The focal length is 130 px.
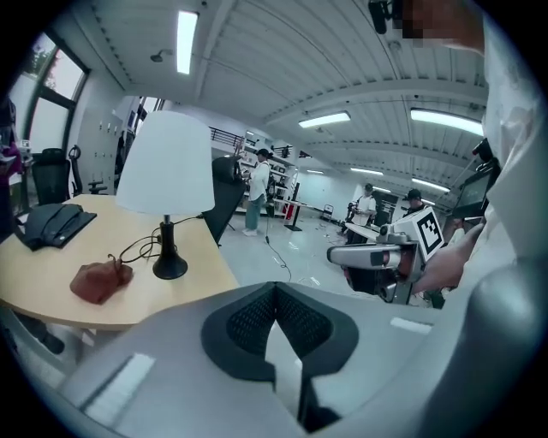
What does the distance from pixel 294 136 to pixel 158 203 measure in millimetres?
4665

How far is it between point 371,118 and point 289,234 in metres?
3.014

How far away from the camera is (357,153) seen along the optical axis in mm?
3462

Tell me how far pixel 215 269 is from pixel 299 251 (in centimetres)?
209.3

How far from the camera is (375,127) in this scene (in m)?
1.927

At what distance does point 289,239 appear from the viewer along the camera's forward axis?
2754 mm

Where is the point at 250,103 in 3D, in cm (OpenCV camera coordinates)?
(-54.2, -280.1, 250.2)

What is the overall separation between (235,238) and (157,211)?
2.105 m

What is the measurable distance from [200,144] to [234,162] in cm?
48.7

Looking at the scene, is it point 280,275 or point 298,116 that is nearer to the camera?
point 280,275

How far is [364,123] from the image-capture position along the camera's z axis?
199.8 cm

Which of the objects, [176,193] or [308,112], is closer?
[176,193]

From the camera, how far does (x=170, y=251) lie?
0.896 ft

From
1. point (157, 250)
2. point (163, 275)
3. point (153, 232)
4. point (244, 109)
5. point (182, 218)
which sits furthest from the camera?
point (244, 109)

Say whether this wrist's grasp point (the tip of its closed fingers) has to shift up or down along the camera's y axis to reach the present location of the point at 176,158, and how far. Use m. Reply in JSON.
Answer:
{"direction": "up", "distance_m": 0.149}

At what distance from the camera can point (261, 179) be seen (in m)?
2.041

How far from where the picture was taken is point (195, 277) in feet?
0.980

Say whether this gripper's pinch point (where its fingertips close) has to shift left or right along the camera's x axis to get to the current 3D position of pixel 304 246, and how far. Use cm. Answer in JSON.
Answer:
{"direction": "right", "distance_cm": 62.7}

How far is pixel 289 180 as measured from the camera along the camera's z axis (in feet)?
13.427

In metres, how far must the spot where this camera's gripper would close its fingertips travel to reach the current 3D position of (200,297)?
0.259

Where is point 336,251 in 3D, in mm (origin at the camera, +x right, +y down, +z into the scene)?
(92, 47, 171)

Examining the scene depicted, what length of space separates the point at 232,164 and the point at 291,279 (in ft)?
4.598

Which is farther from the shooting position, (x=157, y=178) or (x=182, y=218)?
(x=182, y=218)

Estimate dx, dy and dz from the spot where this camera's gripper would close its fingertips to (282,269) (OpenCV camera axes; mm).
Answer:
(114, 617, 1522)

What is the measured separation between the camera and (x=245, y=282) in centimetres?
126.5

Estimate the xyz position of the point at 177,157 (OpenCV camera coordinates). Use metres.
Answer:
(-0.150, -0.097, 0.167)

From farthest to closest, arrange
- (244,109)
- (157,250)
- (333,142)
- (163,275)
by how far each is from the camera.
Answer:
(333,142), (244,109), (157,250), (163,275)
